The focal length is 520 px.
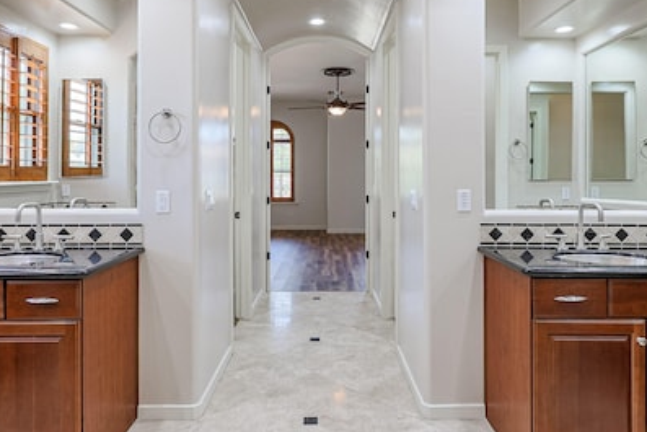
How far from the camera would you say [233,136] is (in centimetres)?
400

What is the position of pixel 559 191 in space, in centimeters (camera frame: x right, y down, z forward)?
(130, -14, 288)

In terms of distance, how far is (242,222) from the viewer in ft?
14.8

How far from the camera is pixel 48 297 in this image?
2.10 meters

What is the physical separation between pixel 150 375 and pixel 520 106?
243 cm

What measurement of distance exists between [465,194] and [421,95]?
1.87 ft

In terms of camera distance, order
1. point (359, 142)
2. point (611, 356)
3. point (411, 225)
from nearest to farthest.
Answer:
point (611, 356), point (411, 225), point (359, 142)

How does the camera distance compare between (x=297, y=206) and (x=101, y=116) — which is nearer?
(x=101, y=116)

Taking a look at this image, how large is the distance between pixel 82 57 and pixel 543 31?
2.53m

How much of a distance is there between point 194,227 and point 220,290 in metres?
0.82

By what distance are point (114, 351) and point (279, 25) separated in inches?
119

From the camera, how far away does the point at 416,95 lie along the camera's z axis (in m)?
2.89

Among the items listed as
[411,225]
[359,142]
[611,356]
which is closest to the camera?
[611,356]

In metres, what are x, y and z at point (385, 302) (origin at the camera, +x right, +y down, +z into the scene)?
(0.53, 0.73, 4.58)

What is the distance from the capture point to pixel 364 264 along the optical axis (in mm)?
7122

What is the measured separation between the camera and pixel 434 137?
2.63 meters

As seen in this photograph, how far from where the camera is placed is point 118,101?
2707 mm

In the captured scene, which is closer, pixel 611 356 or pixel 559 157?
pixel 611 356

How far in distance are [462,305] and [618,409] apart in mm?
788

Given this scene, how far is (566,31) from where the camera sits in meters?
2.87

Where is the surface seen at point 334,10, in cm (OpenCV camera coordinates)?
(9, -164, 401)

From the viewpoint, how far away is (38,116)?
2746 mm

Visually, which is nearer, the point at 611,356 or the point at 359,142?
the point at 611,356
